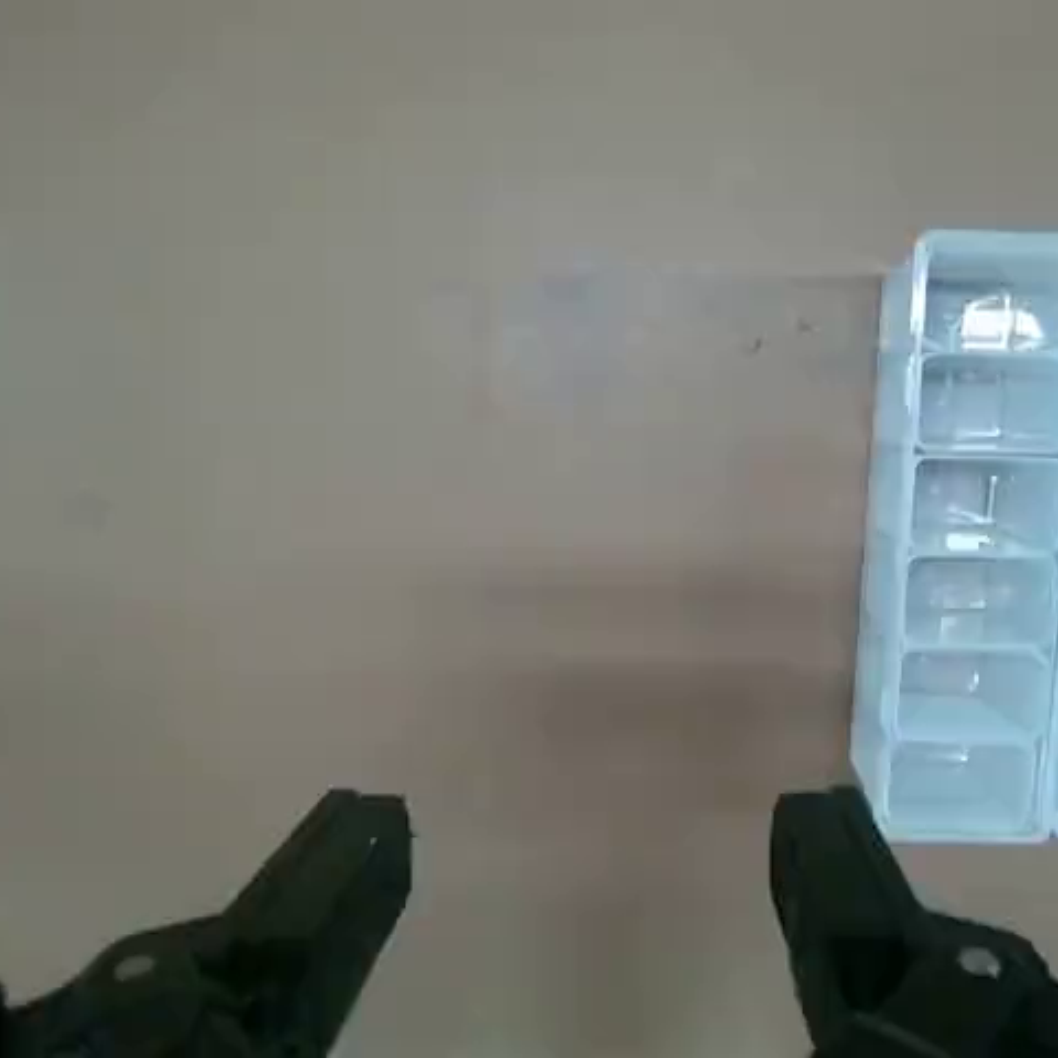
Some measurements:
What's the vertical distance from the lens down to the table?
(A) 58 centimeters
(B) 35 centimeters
A
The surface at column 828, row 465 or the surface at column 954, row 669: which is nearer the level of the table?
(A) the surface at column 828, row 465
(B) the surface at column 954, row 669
A
